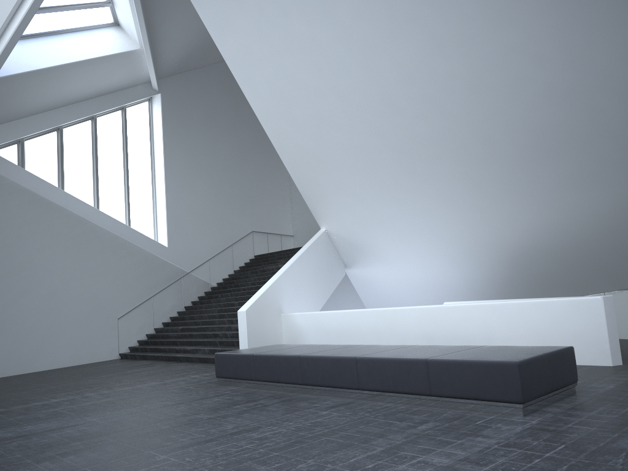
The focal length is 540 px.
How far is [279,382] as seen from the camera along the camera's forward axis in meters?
8.48

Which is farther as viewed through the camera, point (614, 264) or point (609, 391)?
point (614, 264)

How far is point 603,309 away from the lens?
859 cm

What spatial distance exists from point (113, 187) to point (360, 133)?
33.0 ft

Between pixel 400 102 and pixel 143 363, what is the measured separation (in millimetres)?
9866

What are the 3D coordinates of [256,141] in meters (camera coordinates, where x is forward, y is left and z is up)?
(25.60, 2.70, 4.43)

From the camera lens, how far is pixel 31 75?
1423 centimetres

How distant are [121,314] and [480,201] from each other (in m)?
11.9

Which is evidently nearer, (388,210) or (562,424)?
(562,424)

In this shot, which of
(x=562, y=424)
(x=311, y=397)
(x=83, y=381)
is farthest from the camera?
(x=83, y=381)

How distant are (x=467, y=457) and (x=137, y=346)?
48.6 ft

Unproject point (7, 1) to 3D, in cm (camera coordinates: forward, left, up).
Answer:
(1157, 652, 498)

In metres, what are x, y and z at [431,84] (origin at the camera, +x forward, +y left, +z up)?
(10.40, -2.25, 2.89)

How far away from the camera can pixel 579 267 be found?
12334mm

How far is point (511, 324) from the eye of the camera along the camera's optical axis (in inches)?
382

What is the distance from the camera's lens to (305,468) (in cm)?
448

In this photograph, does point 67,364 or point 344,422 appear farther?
point 67,364

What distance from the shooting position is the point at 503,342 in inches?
386

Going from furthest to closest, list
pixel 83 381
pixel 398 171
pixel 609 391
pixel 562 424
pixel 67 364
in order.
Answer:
pixel 67 364 > pixel 398 171 > pixel 83 381 > pixel 609 391 > pixel 562 424

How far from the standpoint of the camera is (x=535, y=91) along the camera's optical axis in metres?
9.22

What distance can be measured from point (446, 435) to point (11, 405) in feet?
25.1

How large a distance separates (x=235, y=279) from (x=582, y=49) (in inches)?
628

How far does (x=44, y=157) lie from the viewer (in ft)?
55.0
